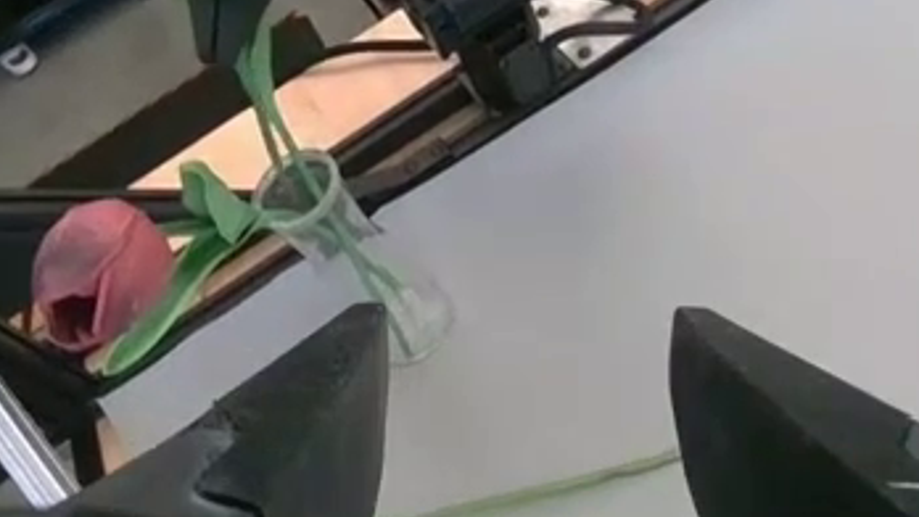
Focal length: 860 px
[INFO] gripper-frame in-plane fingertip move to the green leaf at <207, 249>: left: 9.8 centimeters, then down: 6.9 centimeters
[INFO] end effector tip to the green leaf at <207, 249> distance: 21.4 centimeters
